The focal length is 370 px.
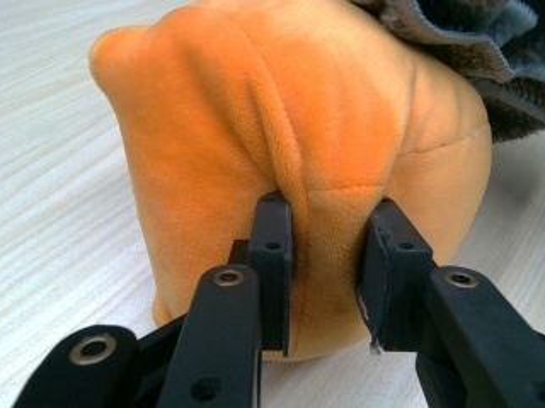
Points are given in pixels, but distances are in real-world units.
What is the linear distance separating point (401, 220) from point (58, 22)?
31.7 centimetres

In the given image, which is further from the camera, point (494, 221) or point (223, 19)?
point (494, 221)

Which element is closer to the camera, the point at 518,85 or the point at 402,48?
the point at 402,48

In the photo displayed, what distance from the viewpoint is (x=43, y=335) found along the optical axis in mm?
148

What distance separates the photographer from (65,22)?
291 millimetres

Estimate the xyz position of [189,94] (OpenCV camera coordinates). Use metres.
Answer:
(-0.021, -0.028, 0.096)

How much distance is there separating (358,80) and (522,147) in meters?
0.196

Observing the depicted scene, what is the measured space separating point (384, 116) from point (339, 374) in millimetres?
103

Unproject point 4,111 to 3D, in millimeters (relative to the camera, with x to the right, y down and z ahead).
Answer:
(-159, -55, 226)

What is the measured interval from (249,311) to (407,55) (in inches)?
3.07

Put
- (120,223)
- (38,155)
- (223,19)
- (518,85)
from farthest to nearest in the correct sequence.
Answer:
(38,155), (120,223), (518,85), (223,19)

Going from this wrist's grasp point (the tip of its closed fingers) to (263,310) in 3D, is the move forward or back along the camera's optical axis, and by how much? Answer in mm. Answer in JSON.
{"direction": "back", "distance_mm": 34}

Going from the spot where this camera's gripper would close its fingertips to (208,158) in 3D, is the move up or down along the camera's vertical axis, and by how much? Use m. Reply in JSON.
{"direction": "up", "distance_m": 0.019}

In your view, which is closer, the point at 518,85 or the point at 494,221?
the point at 518,85

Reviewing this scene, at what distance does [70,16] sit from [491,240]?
0.338m

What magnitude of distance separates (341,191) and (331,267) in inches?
0.80

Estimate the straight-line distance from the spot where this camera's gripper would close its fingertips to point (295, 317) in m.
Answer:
0.029

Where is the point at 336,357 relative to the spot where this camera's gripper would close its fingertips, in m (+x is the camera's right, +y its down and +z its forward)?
(0.010, 0.054, 0.033)

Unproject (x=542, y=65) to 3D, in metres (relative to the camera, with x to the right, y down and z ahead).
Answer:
(0.094, -0.048, 0.123)

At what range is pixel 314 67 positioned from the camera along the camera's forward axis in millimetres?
87

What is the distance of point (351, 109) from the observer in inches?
3.44

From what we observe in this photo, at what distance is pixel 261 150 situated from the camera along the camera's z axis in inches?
3.69

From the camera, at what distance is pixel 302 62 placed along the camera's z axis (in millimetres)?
87

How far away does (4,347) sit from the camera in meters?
0.145

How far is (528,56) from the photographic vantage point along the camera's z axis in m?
0.124

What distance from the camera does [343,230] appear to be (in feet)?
0.297

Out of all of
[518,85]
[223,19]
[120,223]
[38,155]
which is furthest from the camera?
[38,155]
